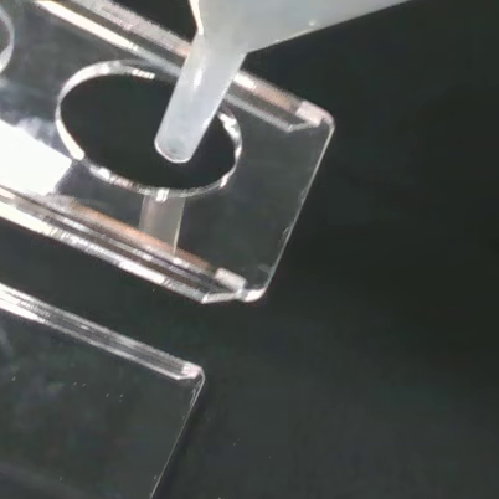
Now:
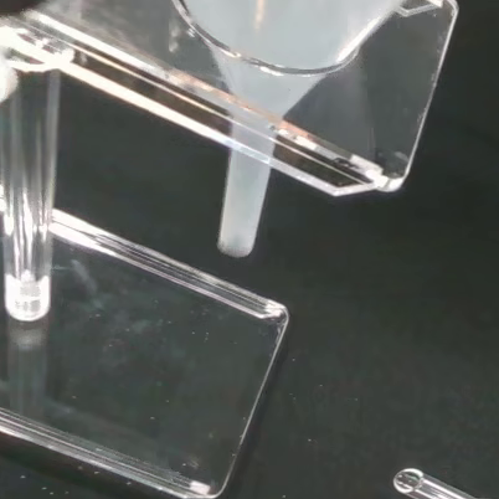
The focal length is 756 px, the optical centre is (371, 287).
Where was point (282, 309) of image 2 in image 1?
[198, 371]
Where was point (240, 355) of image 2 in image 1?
[153, 416]
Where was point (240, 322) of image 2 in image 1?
[155, 383]
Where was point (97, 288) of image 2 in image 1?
[14, 352]
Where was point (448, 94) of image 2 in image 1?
[373, 160]
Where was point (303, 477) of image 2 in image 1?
out of view
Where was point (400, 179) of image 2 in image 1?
[261, 290]
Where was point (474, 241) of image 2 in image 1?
[391, 302]
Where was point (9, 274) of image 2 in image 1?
out of view
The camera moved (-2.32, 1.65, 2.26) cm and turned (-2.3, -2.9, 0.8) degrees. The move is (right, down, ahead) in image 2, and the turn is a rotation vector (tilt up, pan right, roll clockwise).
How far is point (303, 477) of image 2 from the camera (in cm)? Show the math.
Match in image 1: out of view, so can't triangulate
Depth ≈ 31.6 cm
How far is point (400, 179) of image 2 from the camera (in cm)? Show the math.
Match in image 1: (261, 290)
Lens distortion: small
Corrected for the turn = (261, 290) rotated by (2.3, 2.9, -0.8) degrees = (300, 261)
Disparity in x = 300 - 400 = -100 px
Pixels from centre = 300 - 371 = -71 px
Depth = (focal length * move right - pixels from centre * move ahead) / disparity = (756 * (-2.32) - (-71) * 2.26) / (-100) = (-1753.92 - (-160.46)) / (-100) = -1593.46 / (-100) = 15.9 cm
